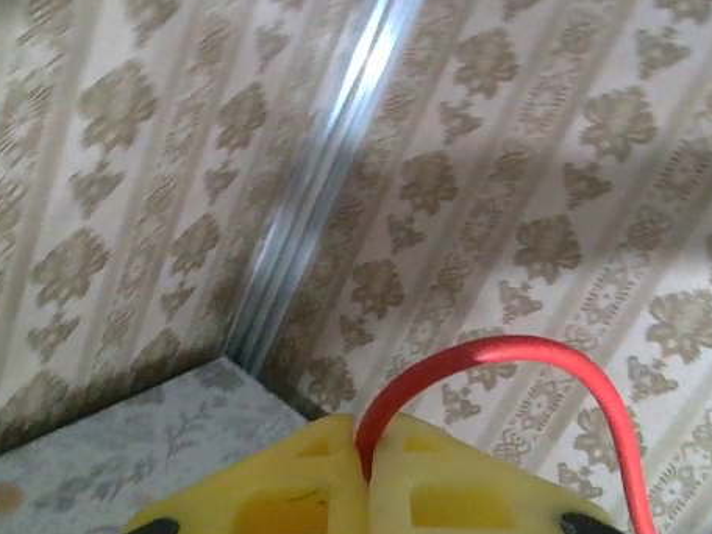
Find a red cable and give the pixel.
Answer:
(516, 348)

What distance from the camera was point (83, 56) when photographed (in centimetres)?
37.7

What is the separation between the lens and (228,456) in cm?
59.5

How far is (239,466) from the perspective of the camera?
7.7 centimetres

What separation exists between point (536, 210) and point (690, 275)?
15.0cm

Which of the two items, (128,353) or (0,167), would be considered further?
(128,353)

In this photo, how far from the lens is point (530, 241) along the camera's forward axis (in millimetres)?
608

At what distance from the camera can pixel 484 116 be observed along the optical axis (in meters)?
0.607

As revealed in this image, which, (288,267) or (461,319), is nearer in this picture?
(461,319)

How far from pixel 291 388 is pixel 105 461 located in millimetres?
279

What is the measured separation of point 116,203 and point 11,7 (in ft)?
0.579

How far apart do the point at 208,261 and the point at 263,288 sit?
11.7 cm

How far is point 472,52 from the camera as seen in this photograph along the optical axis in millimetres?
602

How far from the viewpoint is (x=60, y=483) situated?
1.617ft

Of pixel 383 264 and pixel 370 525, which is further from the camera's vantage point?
pixel 383 264

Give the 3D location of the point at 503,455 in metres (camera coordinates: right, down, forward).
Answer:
(0.157, 0.199, 0.658)

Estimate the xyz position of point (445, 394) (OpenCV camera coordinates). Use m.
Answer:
(0.098, 0.139, 0.677)

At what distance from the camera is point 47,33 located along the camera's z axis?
0.348m
